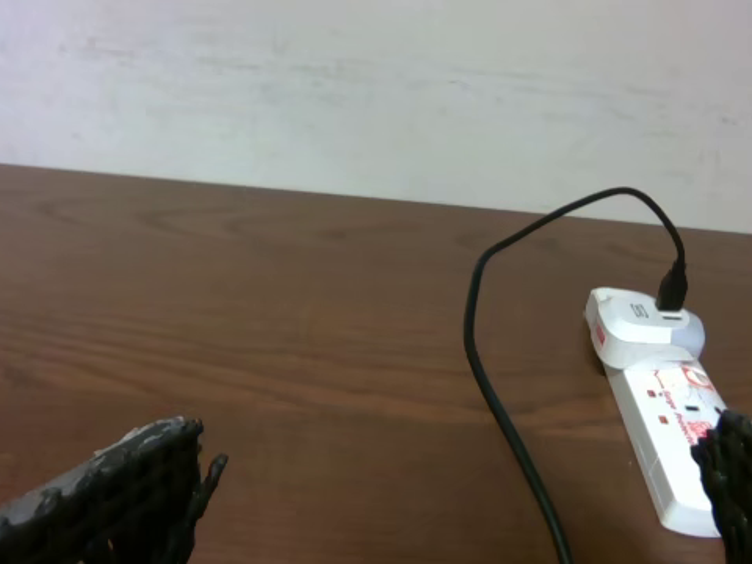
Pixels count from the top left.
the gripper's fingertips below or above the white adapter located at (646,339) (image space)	below
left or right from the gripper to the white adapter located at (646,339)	right
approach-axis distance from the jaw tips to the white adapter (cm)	21.3
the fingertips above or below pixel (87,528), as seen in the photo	above
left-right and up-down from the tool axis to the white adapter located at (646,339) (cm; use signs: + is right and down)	13.1, 10.1
